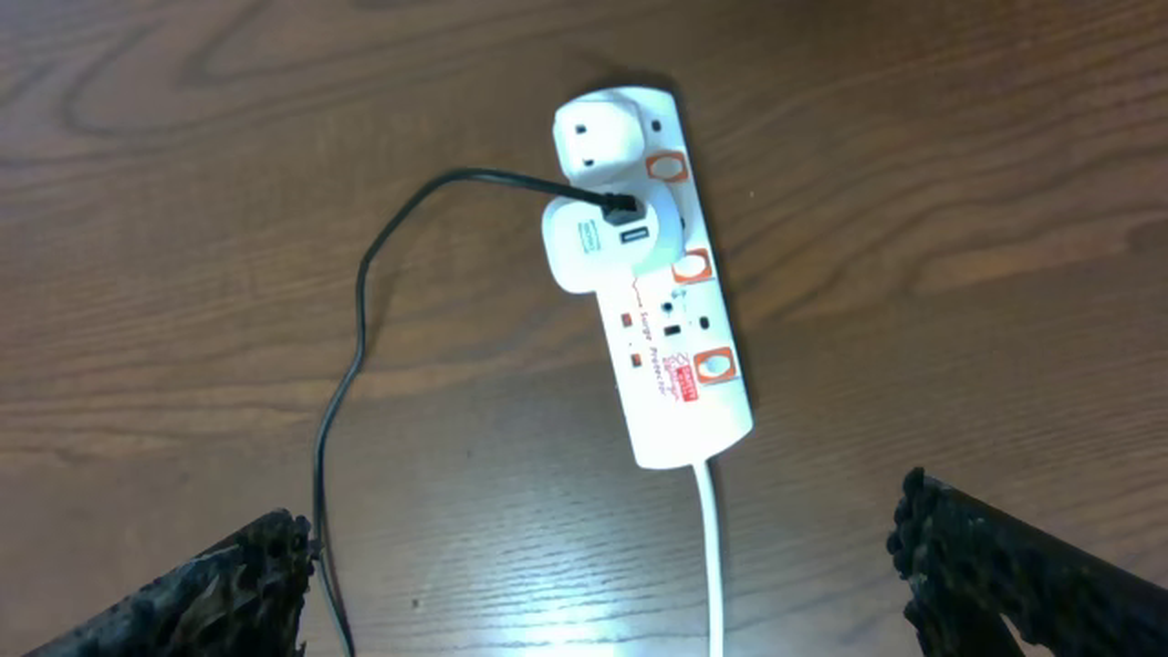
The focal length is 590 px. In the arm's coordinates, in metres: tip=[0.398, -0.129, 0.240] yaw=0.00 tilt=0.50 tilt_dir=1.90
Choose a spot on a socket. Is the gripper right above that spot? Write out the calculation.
Socket: pixel (667, 318)
Where the gripper would land: (653, 411)
Error right in the picture ~ 0.007 m
Error up in the picture ~ 0.049 m
Picture right, in the arm's axes = (cos(yaw), sin(yaw)) = (cos(0.00), sin(0.00)) = (1.000, 0.000)
Picture up, in the arm's axes = (-sin(yaw), cos(yaw)) = (0.000, 1.000)
Move = error right * picture right + error up * picture up = 0.007 * (1.000, 0.000) + 0.049 * (0.000, 1.000) = (0.007, 0.049) m
Goal = tip + move = (0.398, -0.129) + (0.007, 0.049) = (0.405, -0.080) m
Length of the move = sqrt(0.007**2 + 0.049**2) = 0.049 m
Lined up (within 0.02 m)? 0.049 >= 0.02, so no
